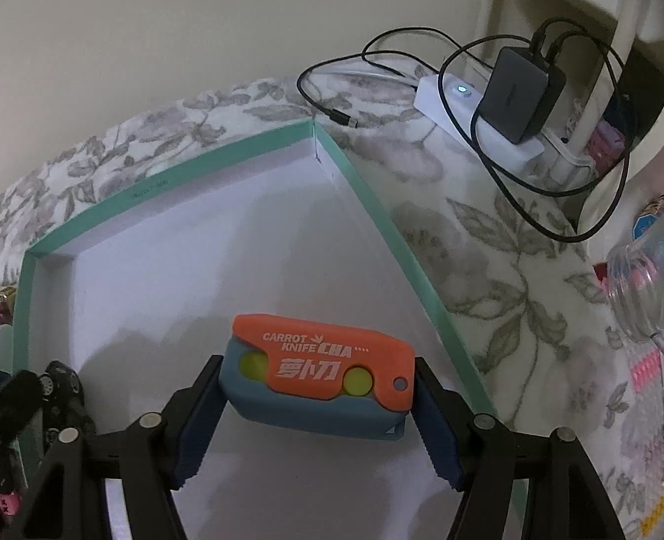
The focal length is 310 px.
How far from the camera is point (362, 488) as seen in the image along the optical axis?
0.11 meters

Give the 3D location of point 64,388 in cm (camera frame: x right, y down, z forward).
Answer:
(-13.1, 5.8, 9.8)

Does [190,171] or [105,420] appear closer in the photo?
[105,420]

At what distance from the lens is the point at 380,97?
0.25 metres

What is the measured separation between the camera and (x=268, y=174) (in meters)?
0.19

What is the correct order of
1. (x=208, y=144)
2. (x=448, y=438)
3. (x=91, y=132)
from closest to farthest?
(x=448, y=438) → (x=208, y=144) → (x=91, y=132)

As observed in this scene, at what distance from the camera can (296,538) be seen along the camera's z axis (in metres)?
0.09

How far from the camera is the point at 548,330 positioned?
0.467 ft

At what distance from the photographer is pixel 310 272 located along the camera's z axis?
158 mm

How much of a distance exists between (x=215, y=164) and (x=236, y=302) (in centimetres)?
8.9

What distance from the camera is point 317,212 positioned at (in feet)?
0.58

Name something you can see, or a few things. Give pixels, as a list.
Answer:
- car (60,386)
- clear bottle (653,277)

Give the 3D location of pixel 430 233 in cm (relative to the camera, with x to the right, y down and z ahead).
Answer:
(5.8, -2.2, 17.3)

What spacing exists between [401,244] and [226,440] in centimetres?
11.9

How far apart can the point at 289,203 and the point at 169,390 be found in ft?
0.41

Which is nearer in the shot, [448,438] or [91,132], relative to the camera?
[448,438]

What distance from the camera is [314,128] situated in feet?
0.59

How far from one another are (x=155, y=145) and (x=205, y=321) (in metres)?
0.18
